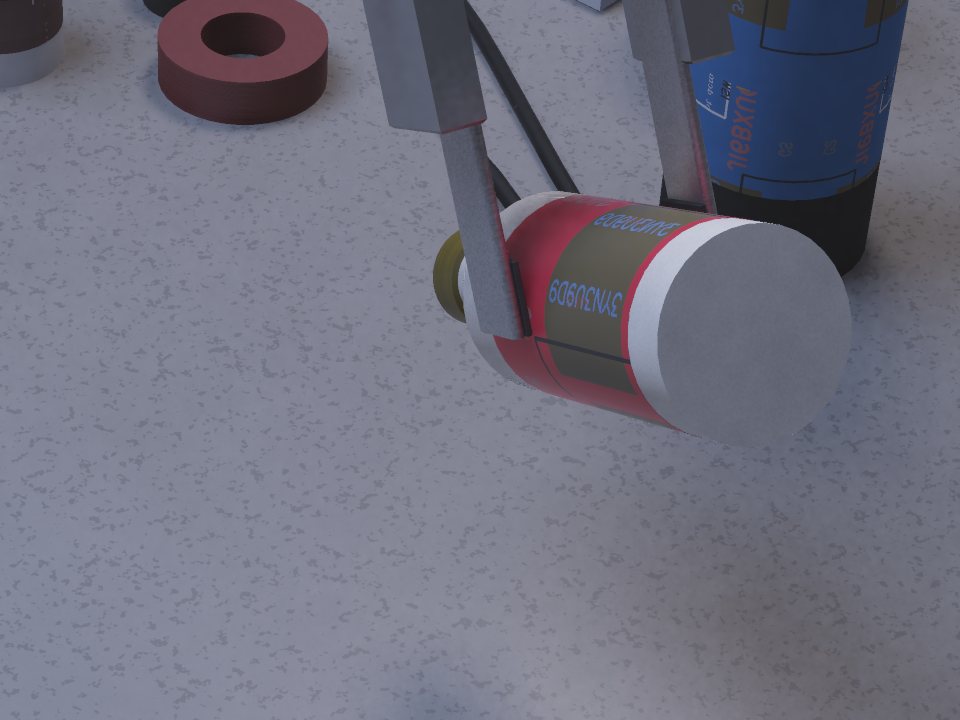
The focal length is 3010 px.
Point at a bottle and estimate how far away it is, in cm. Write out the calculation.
Pixel: (666, 315)
Edge pixels: (623, 414), (658, 206)
Apparent span = sqrt((658 - 623)**2 + (414 - 206)**2) = 211 px
Real span ~ 5.5 cm
Depth = focal length * real span / apparent span = 3010 * 5.5 / 211 = 78.5 cm
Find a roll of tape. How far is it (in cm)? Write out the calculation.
Pixel: (242, 81)
Edge pixels: (158, 62), (327, 62)
Apparent span = 327 - 158 = 169 px
Real span ~ 6.3 cm
Depth = focal length * real span / apparent span = 3010 * 6.3 / 169 = 112.2 cm
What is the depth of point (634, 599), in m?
0.934
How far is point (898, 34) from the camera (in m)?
1.018
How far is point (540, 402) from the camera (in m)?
1.006
